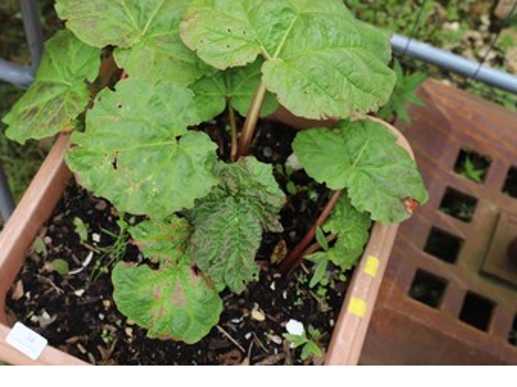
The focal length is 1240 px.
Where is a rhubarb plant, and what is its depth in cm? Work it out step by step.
Pixel: (195, 84)
Edge pixels: (57, 5), (366, 234)
Size in pixels = √((366 − 57)² + (234 − 5)²) = 385 px
Physical size ≈ 35.9 cm
Depth = focal length × physical size ÷ size in pixels = 1240 × 35.9 ÷ 385 = 115.6 cm
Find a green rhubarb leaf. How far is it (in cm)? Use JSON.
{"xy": [292, 42], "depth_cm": 113.3}
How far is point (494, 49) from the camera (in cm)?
171.9
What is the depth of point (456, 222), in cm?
149.1
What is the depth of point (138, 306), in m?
1.166
